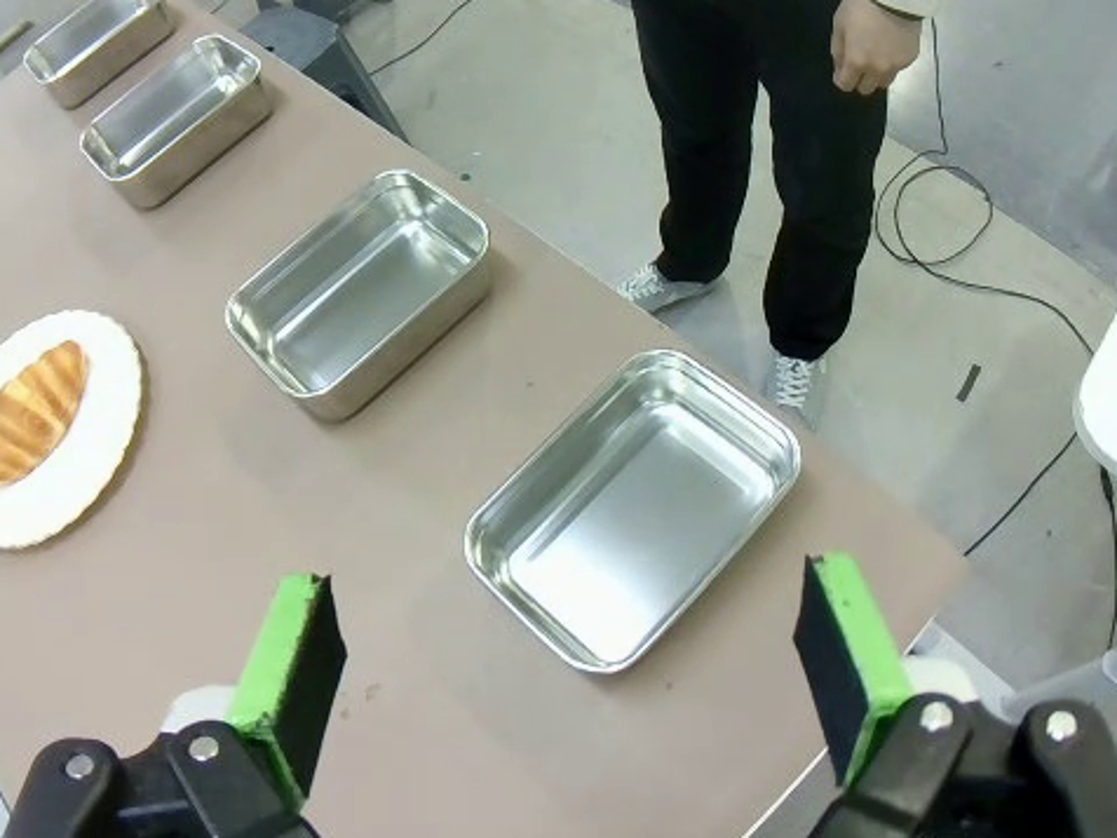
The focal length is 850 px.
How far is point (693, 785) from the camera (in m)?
0.434
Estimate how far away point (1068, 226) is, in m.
1.579
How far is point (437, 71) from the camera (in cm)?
215.6
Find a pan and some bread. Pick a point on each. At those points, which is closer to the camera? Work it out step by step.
Pan: at (632, 508), depth ≈ 53.2 cm
Bread: at (29, 411), depth ≈ 60.9 cm
Compare the depths: 53.2 < 60.9
Answer: pan
